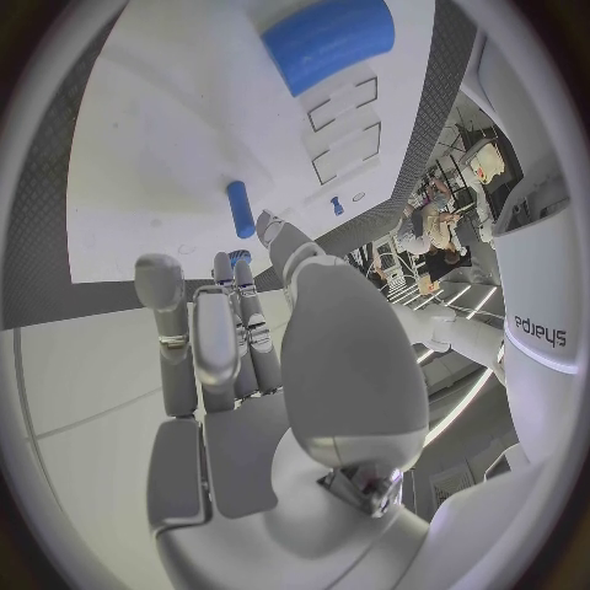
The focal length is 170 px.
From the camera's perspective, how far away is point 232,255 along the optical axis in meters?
0.247

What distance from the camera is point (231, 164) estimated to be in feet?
0.372

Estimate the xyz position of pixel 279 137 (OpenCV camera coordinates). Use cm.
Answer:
(-0.8, -9.9, 10.7)

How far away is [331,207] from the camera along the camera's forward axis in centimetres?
24.0

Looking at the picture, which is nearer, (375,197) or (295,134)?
(295,134)

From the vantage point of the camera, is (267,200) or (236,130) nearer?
(236,130)

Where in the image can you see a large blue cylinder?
(330, 41)

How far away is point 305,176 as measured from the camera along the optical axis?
0.159 metres

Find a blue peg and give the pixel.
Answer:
(240, 209)

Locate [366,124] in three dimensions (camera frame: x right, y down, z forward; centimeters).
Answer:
(6.1, -10.7, 9.5)

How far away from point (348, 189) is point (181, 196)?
0.206 metres

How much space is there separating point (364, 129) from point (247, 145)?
0.308 feet

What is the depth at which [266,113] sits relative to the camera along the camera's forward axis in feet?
0.281

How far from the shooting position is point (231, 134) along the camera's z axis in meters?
0.090

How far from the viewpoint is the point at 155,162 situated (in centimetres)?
7.7

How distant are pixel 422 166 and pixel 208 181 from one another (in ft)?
1.098

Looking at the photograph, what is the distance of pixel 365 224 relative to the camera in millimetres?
406
